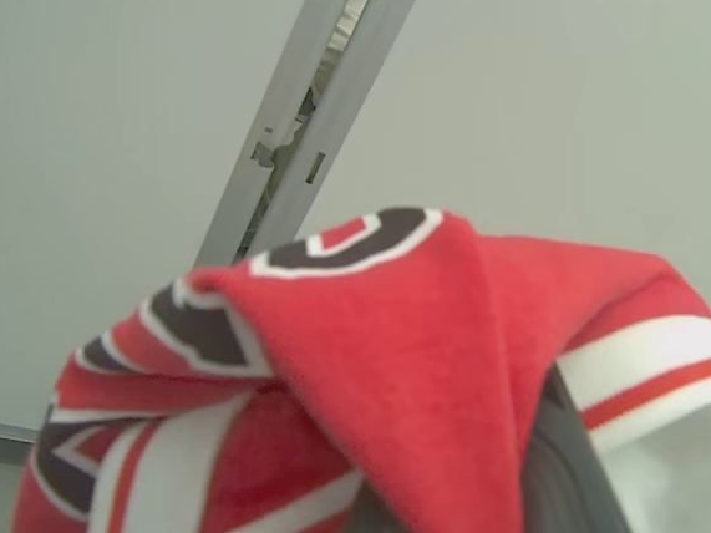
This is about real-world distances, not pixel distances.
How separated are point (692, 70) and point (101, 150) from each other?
1.910ft

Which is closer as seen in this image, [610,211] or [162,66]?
[162,66]

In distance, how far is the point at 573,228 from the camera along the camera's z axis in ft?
2.21

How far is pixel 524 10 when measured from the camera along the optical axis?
1.836ft

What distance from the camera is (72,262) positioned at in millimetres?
658

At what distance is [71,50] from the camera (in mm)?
560

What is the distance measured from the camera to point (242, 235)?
0.66 m

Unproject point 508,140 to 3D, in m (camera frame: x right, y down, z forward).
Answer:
(0.156, -0.130, 0.620)

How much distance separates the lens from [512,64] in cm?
58.4

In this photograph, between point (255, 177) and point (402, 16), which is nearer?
point (402, 16)

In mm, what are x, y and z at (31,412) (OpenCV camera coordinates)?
(-356, 164, 731)

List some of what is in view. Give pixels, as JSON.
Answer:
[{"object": "red jersey", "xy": [364, 353]}]

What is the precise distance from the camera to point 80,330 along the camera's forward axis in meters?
0.69

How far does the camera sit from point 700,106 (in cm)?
61.8

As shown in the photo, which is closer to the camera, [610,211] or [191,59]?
[191,59]

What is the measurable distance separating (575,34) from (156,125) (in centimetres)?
39.8

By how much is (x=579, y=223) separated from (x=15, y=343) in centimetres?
61.7

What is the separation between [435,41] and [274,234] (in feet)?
0.82
